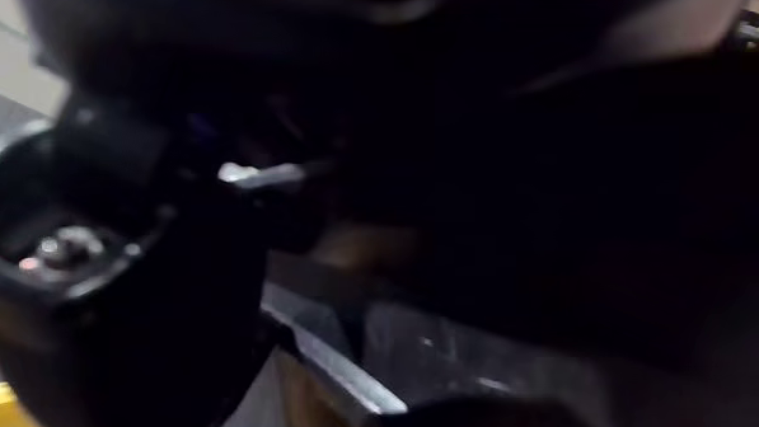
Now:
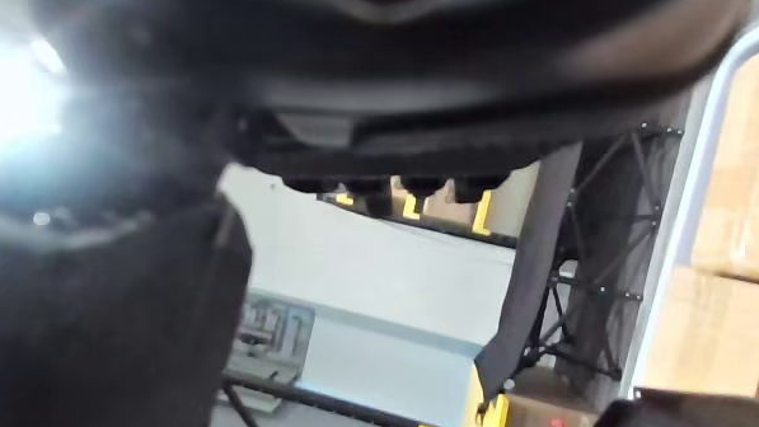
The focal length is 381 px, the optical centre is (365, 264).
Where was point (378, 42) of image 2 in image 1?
moved
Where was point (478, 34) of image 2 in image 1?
moved
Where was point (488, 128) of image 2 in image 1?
moved
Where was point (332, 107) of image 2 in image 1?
moved
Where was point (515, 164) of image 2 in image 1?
moved
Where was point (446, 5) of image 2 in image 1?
moved
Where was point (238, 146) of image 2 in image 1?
on the gripper
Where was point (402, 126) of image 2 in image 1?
moved
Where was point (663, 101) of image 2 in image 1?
moved
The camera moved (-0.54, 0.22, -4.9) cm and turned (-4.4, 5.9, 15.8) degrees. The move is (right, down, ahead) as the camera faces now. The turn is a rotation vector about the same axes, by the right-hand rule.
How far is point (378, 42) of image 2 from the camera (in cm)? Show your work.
Match in image 1: it moved, so can't triangulate
Depth ≈ 5.1 cm
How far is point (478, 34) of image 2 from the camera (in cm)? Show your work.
Match in image 1: it moved, so can't triangulate
Depth ≈ 5.0 cm
